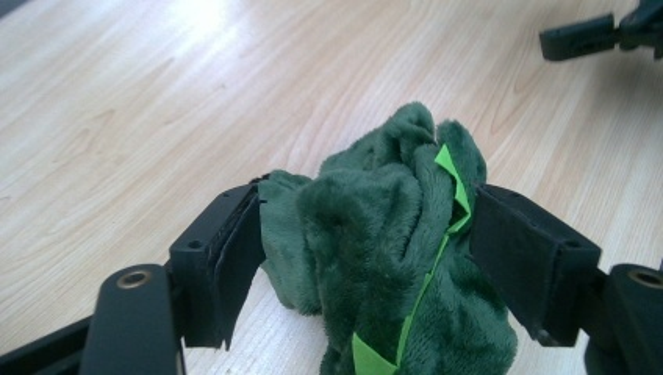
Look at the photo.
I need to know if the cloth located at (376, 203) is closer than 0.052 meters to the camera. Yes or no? no
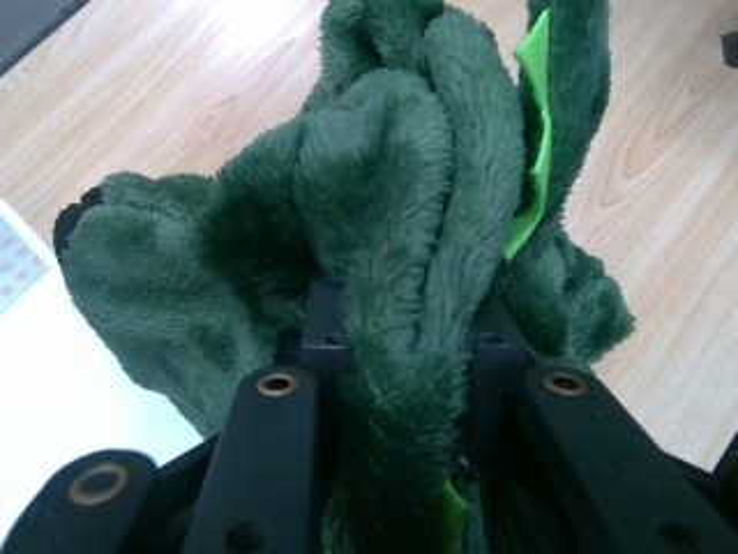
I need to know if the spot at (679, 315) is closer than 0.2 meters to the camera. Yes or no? no
